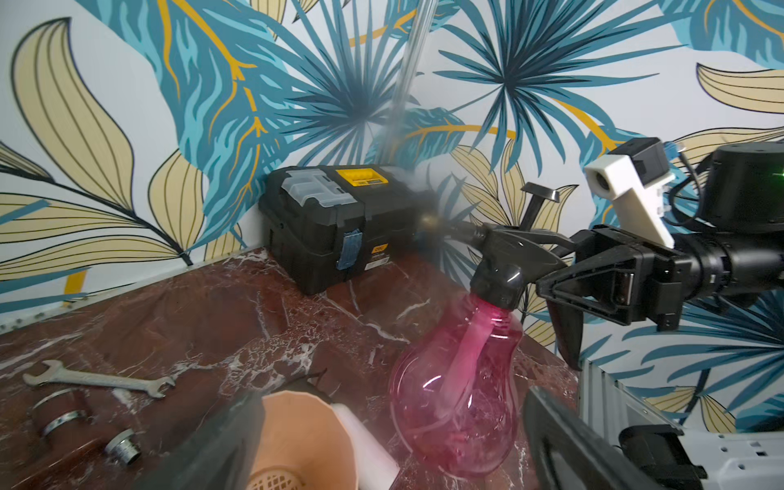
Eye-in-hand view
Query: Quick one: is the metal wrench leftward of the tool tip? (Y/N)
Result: Y
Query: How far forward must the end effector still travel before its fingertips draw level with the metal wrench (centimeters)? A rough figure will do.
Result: 17 centimeters
